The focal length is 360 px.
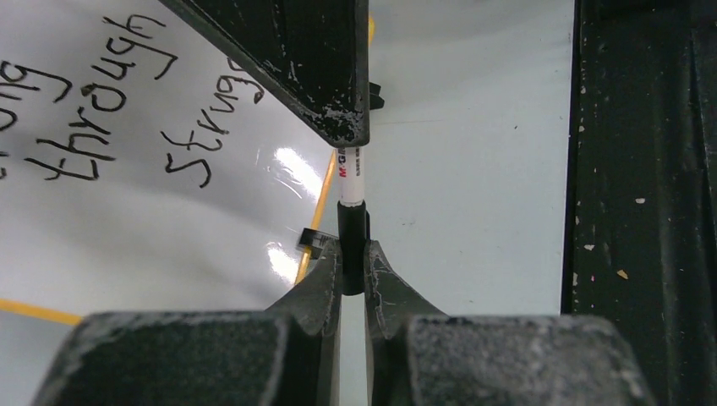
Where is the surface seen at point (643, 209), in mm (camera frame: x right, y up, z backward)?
(158, -3, -201)

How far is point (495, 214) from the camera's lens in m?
0.245

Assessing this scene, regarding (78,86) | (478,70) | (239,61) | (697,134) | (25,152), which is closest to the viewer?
(239,61)

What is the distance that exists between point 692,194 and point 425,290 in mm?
157

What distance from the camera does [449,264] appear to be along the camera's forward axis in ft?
0.802

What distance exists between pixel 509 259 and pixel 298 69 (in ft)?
0.598

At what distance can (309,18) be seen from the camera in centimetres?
9.5

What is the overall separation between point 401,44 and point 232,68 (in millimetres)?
173

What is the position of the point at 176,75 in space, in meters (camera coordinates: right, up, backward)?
(-0.148, 0.102, -0.289)

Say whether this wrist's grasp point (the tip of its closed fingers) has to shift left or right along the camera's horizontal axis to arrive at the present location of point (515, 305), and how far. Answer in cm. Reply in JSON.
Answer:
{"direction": "right", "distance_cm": 9.2}

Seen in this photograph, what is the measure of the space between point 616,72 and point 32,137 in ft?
1.309

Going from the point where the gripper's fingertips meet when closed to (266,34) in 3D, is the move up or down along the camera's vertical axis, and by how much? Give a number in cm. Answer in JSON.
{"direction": "up", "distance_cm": 6.4}

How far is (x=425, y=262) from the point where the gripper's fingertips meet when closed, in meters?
0.116

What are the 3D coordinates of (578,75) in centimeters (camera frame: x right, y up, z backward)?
(15.8, 9.3, -26.3)

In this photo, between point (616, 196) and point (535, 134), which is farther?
point (535, 134)

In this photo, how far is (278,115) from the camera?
306mm

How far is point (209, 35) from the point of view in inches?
3.76

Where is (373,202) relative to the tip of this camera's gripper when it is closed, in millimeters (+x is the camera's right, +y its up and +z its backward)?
(11, 20, -149)

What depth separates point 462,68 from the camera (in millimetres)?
320

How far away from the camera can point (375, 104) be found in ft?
1.129

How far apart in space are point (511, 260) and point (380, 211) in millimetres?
106

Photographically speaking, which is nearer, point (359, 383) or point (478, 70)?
point (359, 383)

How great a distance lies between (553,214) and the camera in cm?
22.7

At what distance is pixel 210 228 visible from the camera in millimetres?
260

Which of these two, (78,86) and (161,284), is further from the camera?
(78,86)

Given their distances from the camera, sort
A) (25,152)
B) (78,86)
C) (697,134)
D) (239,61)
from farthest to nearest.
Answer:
(78,86)
(25,152)
(697,134)
(239,61)

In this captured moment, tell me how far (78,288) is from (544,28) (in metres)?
0.390
